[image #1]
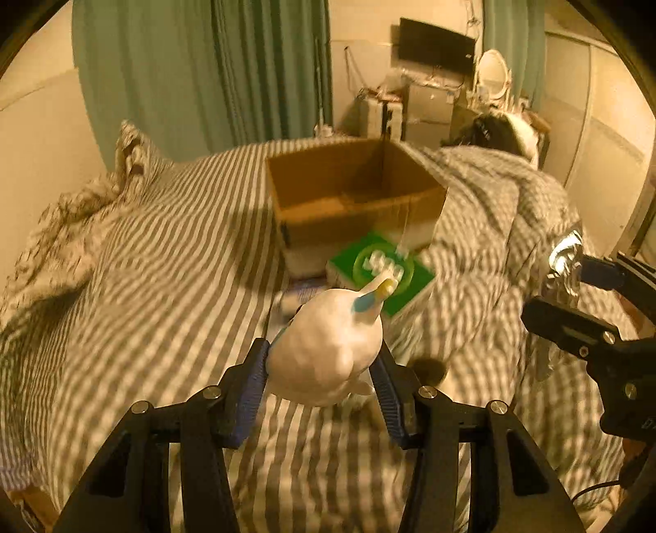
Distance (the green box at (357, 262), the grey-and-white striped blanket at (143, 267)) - 30.6 centimetres.
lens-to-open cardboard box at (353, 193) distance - 45.8 centimetres.
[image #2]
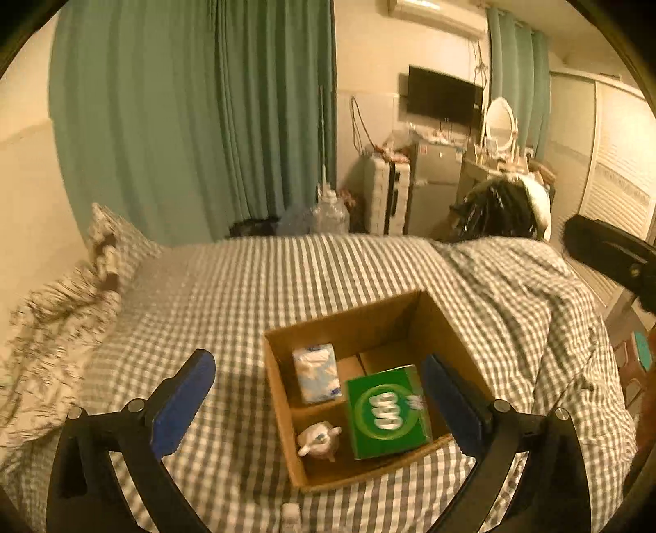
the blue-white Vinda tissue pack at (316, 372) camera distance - 30.9 centimetres.
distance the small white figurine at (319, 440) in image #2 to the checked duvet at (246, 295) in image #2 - 31.9 centimetres.
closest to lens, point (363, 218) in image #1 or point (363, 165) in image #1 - Point (363, 218) in image #1.
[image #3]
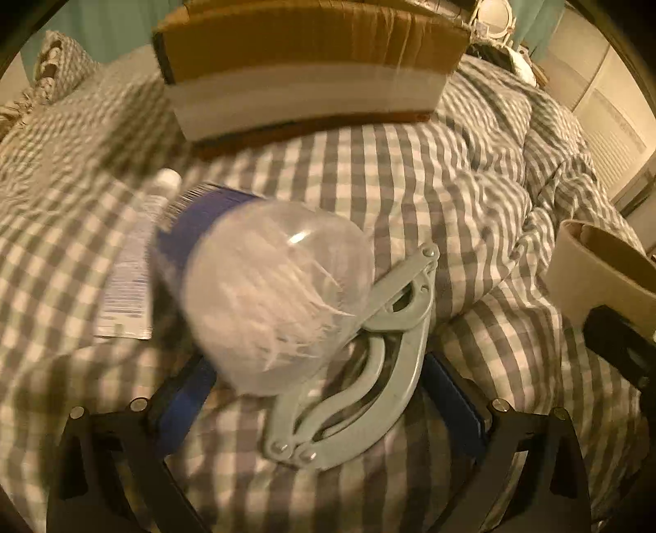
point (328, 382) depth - 10.6 centimetres.
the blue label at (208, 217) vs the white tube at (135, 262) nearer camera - The blue label.
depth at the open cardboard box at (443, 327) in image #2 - 28.6 centimetres.
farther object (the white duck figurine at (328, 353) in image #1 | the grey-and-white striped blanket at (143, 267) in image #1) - The grey-and-white striped blanket.
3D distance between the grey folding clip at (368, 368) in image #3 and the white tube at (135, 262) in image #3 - 11.9 centimetres.
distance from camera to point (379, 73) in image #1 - 154.3 centimetres.
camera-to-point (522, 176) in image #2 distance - 93.2 centimetres.
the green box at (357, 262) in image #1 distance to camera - 25.3 centimetres.
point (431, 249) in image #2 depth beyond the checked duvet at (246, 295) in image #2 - 11.2 centimetres.
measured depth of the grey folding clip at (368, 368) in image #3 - 10.2 centimetres.
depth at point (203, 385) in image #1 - 19.1 centimetres.
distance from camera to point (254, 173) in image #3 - 15.3 centimetres.
